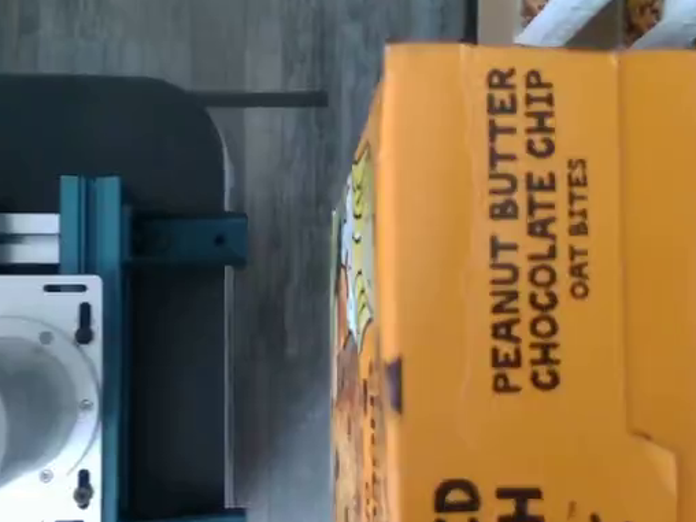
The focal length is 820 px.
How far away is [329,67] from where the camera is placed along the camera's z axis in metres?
1.05

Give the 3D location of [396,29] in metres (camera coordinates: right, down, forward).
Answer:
(0.061, -0.292, 1.062)

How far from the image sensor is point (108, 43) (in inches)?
40.87

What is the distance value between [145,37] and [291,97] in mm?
195

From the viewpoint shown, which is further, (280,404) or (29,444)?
(280,404)

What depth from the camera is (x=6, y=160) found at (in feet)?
2.23

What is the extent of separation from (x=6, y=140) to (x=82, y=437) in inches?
10.19

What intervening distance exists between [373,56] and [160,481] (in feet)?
2.02

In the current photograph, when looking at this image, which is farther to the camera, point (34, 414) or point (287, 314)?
point (287, 314)

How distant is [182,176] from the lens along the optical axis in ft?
2.25

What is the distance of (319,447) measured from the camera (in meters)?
1.00

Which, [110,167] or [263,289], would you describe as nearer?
[110,167]

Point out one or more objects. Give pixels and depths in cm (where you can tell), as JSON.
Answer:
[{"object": "white round plate", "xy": [84, 433], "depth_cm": 59.3}, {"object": "gray wood floor", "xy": [284, 33], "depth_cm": 105.3}, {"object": "orange box", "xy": [544, 334]}]

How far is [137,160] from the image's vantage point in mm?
685

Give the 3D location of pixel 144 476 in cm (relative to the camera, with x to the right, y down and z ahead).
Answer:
(-16.5, 17.4, 66.1)

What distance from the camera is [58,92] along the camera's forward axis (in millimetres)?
689

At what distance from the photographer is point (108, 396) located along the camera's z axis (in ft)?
2.00

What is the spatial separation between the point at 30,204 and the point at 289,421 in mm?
445
